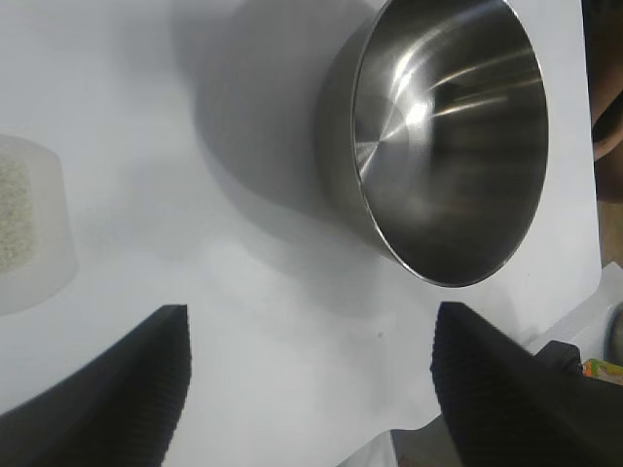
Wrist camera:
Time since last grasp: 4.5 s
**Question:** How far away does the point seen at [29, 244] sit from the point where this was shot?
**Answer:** ~27.8 centimetres.

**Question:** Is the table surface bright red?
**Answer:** No, it's white.

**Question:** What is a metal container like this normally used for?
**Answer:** Holding food or liquid.

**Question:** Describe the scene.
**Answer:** A shiny, empty metal container is on a white surface, with a pale container of light, grainy material at the left edge. Two dark gripper fingers reach in from the bottom. Part of a colorful item and some dark shapes show at the right edge.

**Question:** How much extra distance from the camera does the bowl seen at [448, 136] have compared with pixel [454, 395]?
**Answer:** ~31.0 centimetres.

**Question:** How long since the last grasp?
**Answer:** 4.5 s

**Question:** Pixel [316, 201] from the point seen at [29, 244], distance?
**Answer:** ~20.0 centimetres.

